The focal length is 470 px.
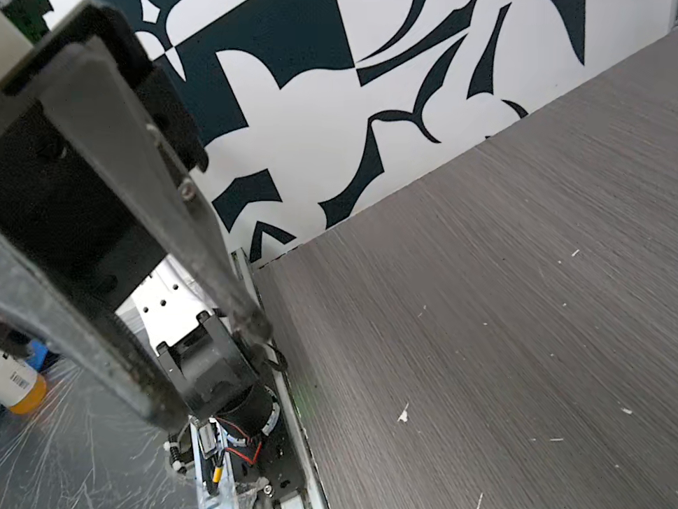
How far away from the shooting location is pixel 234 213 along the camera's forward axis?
724 millimetres

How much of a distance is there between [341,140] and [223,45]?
0.213m

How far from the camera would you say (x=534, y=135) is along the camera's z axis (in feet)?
2.326

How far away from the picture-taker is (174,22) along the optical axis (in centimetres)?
57.3

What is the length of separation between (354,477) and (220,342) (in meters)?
0.174

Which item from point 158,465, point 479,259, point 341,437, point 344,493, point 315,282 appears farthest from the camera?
point 315,282

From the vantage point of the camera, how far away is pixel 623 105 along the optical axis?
2.280 feet

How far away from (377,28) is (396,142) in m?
0.157

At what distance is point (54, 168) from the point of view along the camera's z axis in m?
0.126

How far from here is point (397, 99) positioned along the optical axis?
739 mm

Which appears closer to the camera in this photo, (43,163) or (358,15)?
(43,163)

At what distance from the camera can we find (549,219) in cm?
59.1

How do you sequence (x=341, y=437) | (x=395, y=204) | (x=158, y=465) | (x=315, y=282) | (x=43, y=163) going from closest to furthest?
(x=43, y=163)
(x=341, y=437)
(x=158, y=465)
(x=315, y=282)
(x=395, y=204)

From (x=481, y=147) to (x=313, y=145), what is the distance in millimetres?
239

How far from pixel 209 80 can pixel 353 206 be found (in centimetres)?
29.6

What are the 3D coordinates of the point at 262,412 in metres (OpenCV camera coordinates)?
(-0.083, 0.155, 0.468)

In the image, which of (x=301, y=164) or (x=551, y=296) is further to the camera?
(x=301, y=164)

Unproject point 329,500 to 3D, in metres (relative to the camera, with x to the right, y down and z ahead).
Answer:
(-0.012, 0.216, 0.420)

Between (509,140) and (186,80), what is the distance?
447 millimetres

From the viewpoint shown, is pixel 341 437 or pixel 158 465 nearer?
pixel 341 437

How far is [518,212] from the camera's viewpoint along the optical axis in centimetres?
61.5

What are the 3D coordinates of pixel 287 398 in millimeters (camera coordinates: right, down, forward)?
(-62, 153, 516)

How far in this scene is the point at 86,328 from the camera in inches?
3.71
